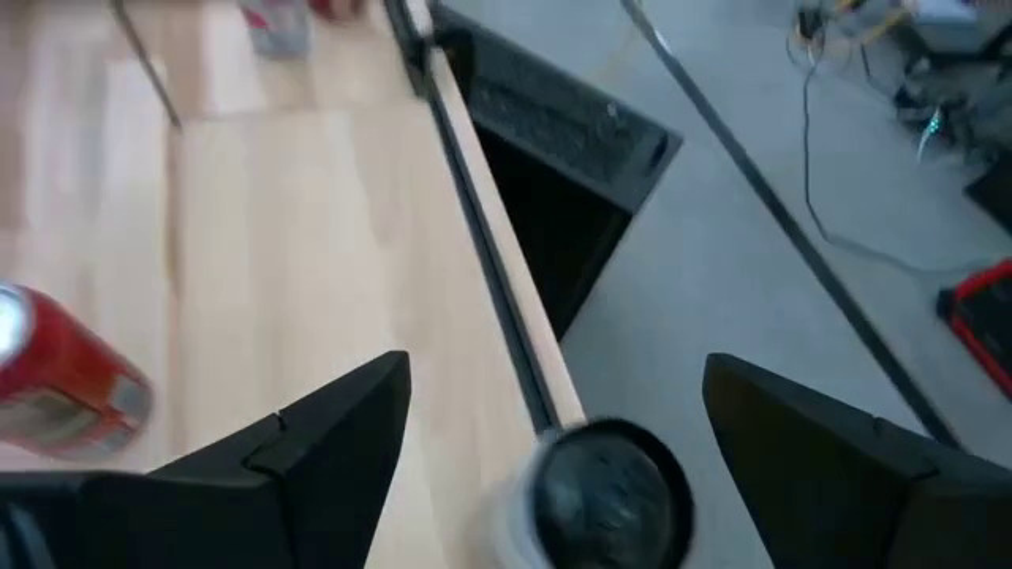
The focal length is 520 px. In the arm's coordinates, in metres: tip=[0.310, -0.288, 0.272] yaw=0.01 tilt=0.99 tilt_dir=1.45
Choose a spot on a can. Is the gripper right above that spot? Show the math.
Can: pixel (75, 392)
Spot straight below the gripper: (451, 540)
Gap right in the image ≈ -0.197 m
Gap up in the image ≈ 0.055 m
Image right, in the arm's axes = (cos(yaw), sin(yaw)) = (cos(0.01), sin(0.01)) = (1.000, 0.010)
Image up, in the arm's axes = (-sin(yaw), cos(yaw)) = (-0.010, 1.000)
Move = gap right · image right + gap up · image up = -0.197 · (1.000, 0.010) + 0.055 · (-0.010, 1.000) = (-0.198, 0.053) m
Target = tip + move = (0.310, -0.288) + (-0.198, 0.053) = (0.112, -0.235) m
Distance to move = √((-0.198)² + 0.053²) = 0.205 m
Lined up (within 0.02 m)? 0.205 ≥ 0.02, so no
